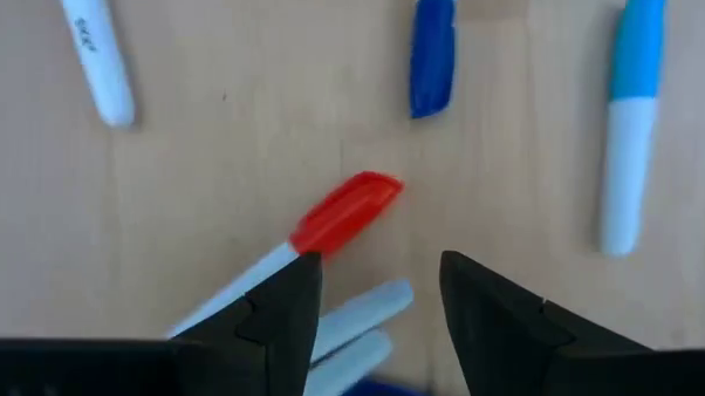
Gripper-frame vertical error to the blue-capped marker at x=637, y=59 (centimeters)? 5.8 centimeters up
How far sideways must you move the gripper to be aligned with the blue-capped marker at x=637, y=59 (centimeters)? 8.4 centimeters right
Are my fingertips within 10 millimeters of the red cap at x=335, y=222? no
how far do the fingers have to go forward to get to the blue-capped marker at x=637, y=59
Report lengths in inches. 1.4 inches
